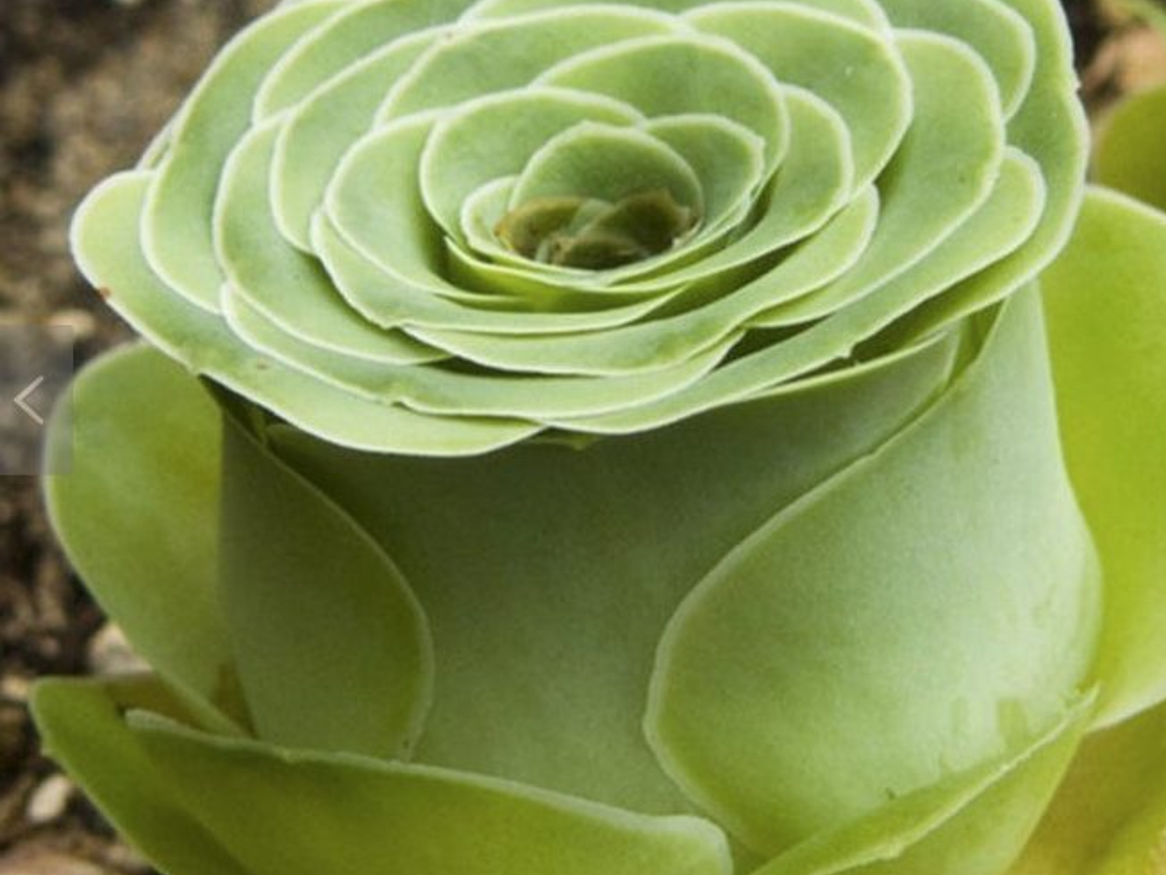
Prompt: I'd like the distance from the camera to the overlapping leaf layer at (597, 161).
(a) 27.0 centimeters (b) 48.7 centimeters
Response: (a) 27.0 centimeters

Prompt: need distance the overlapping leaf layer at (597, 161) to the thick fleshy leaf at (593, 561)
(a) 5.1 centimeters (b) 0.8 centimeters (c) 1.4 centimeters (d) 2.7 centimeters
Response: (d) 2.7 centimeters

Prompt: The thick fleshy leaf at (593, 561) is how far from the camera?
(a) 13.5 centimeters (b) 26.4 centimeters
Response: (b) 26.4 centimeters

